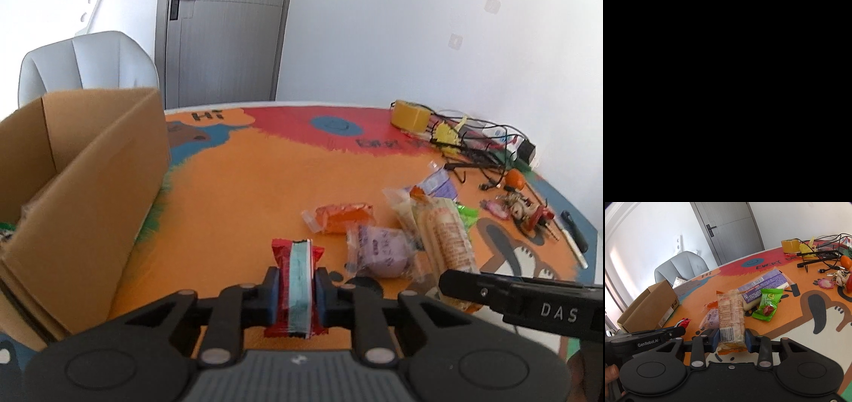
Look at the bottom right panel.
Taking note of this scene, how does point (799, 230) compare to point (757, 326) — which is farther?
point (799, 230)

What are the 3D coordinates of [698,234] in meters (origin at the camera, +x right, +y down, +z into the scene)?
(-0.543, -1.139, 1.595)

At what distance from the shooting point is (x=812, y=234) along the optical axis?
1.919 feet

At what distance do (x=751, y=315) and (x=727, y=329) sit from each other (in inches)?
3.31

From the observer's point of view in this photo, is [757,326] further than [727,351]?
Yes

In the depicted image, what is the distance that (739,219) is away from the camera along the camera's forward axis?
5.021 feet

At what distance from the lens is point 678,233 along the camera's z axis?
1523 millimetres

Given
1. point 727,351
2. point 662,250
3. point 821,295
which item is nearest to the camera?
point 727,351

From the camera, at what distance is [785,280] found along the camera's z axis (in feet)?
0.744

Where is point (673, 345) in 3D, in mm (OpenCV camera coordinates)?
(-47, 34, 80)

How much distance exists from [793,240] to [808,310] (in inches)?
14.03

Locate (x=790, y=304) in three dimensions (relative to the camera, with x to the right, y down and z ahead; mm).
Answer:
(112, 2, 199)

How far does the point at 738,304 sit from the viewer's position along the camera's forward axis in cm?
15.3

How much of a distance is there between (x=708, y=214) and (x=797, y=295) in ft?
6.358

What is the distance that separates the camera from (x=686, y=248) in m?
1.694

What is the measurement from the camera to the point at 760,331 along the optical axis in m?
0.179

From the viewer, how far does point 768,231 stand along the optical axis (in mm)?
1326

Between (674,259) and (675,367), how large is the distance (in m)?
1.084

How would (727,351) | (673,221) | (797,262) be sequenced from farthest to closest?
(673,221) → (797,262) → (727,351)

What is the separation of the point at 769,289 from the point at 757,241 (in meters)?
1.935

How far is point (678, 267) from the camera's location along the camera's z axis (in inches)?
36.26

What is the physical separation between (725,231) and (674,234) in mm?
878

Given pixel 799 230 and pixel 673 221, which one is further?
pixel 673 221
